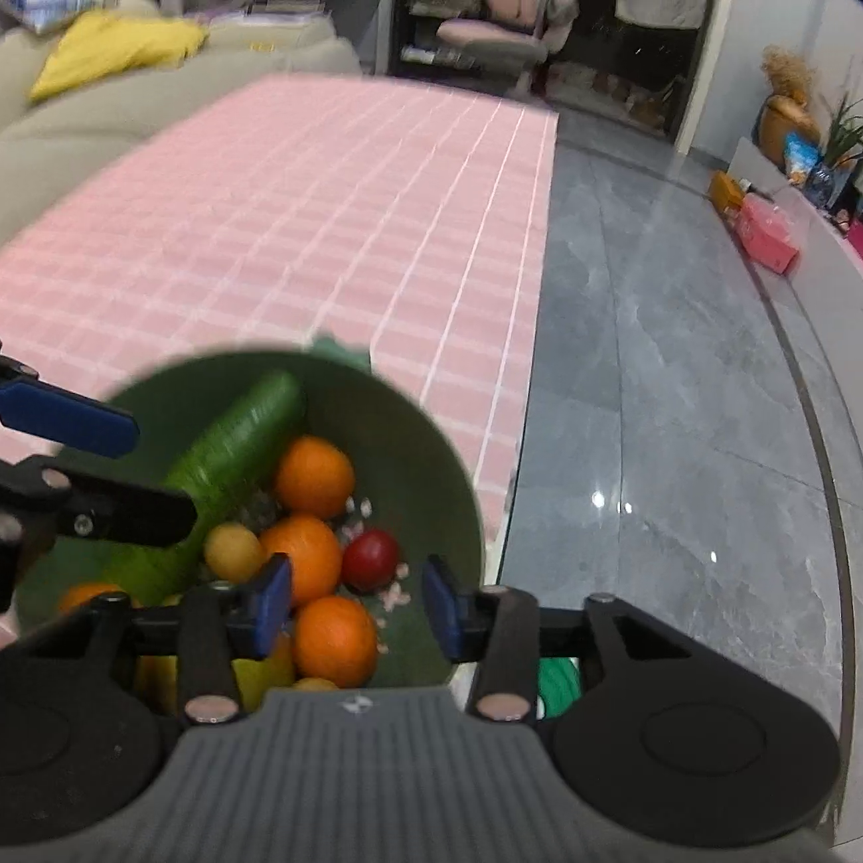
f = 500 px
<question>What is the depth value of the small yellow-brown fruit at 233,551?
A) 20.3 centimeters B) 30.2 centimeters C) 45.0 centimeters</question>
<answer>A</answer>
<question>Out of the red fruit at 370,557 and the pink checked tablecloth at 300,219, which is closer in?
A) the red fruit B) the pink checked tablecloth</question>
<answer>A</answer>
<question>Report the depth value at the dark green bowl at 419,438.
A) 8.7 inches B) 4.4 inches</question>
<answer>A</answer>
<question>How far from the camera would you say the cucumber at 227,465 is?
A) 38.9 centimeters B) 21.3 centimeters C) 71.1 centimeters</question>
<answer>B</answer>
